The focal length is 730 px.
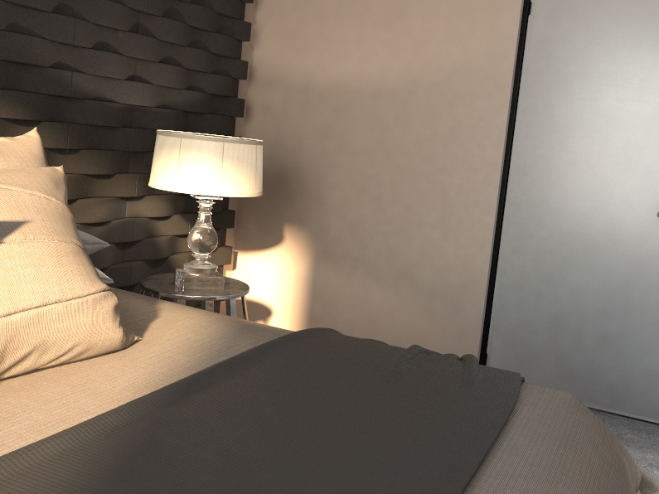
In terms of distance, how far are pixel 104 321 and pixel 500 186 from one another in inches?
92.1

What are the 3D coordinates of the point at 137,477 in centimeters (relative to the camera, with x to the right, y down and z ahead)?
(-28, 34, 112)

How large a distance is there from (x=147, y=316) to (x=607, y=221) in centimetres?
222

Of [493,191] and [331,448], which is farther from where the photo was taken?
[493,191]

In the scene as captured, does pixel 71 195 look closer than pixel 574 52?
Yes

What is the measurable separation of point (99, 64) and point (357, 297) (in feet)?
5.68

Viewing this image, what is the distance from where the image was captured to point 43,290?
1508 millimetres

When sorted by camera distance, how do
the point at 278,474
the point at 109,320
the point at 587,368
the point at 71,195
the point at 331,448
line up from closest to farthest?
the point at 278,474
the point at 331,448
the point at 109,320
the point at 71,195
the point at 587,368

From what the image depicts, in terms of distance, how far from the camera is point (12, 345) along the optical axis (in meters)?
1.45

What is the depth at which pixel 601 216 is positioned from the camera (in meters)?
3.32

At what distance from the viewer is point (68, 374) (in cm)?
156

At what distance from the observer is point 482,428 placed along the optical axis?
57.4 inches

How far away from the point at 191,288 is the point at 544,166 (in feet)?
5.66

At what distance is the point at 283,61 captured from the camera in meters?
3.95

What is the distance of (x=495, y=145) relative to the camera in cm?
347

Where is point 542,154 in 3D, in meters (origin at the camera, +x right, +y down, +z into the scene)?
(1.02, -0.44, 3.42)

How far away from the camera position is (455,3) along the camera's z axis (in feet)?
11.4

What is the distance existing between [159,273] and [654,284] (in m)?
2.31

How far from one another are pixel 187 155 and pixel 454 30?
4.94 feet

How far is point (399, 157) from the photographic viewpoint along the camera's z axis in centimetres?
370

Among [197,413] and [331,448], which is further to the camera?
[197,413]

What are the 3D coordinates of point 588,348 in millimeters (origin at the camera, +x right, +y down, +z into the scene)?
(1229, 484, 3411)

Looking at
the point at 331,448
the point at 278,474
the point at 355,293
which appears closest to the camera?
the point at 278,474
